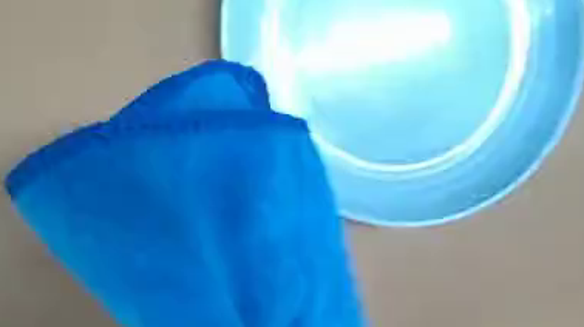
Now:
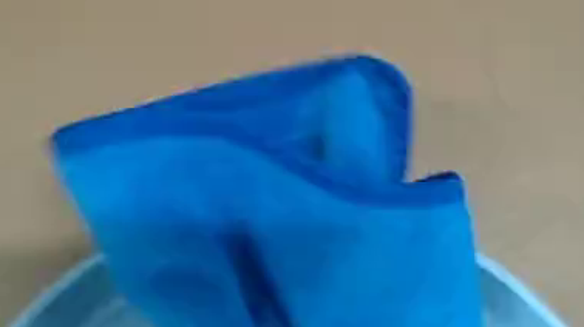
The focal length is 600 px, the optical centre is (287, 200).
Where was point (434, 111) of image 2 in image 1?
out of view
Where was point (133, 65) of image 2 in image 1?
out of view
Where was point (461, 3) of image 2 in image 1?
out of view
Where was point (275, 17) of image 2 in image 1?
out of view
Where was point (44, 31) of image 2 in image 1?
out of view
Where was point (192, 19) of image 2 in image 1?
out of view
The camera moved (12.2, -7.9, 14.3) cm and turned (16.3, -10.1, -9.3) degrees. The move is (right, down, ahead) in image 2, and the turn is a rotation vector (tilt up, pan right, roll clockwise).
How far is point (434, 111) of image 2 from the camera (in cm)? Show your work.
In image 1: out of view, so can't triangulate
Depth by eye: about 19.7 cm
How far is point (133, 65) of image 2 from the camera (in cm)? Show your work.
In image 1: out of view, so can't triangulate
Depth by eye: about 19.8 cm
